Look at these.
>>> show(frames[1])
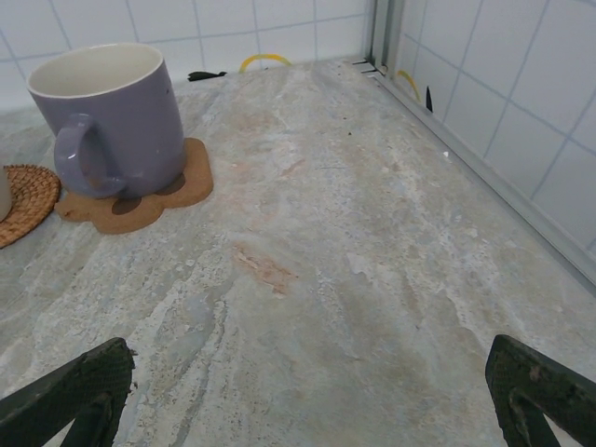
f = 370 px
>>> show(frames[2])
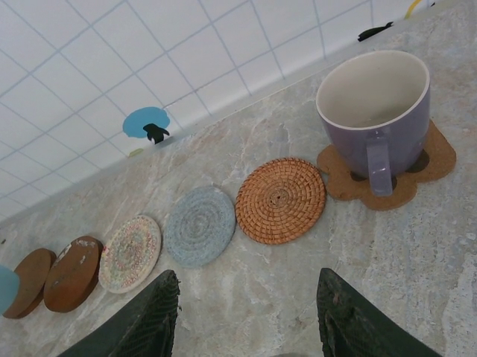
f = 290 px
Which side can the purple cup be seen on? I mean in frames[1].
left
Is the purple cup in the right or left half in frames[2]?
right
